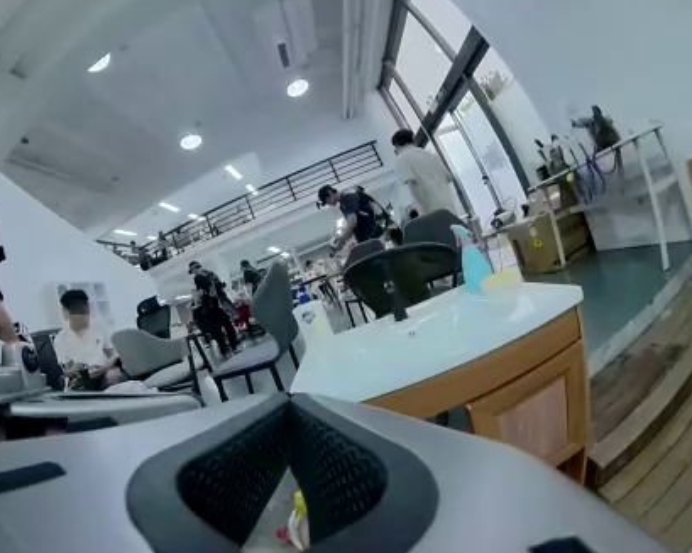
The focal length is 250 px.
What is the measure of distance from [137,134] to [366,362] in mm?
6603

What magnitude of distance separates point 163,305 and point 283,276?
1964 millimetres

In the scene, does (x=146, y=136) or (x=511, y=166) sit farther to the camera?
(x=146, y=136)

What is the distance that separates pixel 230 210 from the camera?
5.968 m

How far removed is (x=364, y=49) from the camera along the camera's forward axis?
13.607 ft

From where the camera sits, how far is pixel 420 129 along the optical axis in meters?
4.685

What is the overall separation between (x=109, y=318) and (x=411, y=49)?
6787 mm

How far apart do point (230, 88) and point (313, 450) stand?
6229 millimetres

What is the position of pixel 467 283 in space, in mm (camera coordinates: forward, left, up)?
(732, -356, -20)

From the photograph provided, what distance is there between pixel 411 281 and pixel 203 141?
653.1 centimetres

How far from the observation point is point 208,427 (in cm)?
6.7

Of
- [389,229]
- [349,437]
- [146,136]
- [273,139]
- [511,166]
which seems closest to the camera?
[349,437]

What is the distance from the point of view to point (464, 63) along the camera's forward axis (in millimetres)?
2695

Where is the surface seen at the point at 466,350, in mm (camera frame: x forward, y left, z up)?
(420, -206, -125)

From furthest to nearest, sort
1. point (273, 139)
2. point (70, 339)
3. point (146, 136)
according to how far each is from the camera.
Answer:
point (273, 139) → point (146, 136) → point (70, 339)

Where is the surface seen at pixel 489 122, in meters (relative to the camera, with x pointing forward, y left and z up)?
(2.977, -1.986, 2.005)

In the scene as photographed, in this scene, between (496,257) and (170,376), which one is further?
(496,257)

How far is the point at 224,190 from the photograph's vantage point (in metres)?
5.870

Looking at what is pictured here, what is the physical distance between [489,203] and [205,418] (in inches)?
185.13

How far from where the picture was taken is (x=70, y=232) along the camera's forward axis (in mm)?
2519

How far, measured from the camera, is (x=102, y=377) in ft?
3.601

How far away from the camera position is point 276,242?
6099 mm
